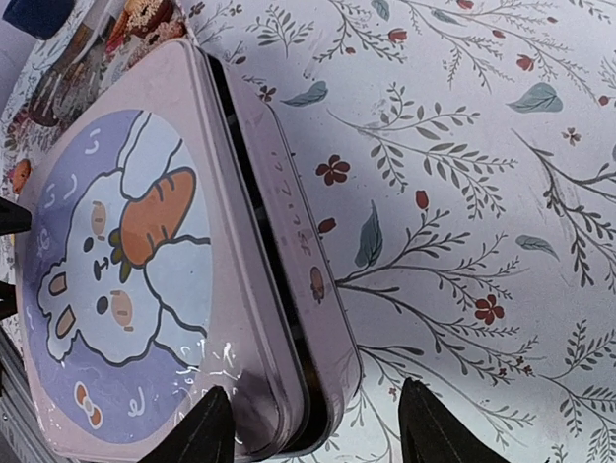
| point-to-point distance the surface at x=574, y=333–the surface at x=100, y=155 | 24.6 centimetres |
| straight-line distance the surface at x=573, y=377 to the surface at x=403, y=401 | 10.5 centimetres |
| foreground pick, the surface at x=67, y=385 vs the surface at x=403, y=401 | the surface at x=403, y=401 |
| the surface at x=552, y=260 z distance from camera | 13.2 centimetres |
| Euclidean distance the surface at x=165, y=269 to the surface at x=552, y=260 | 17.0 centimetres |
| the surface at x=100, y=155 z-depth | 13.9 centimetres |
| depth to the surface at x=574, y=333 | 12.3 centimetres |
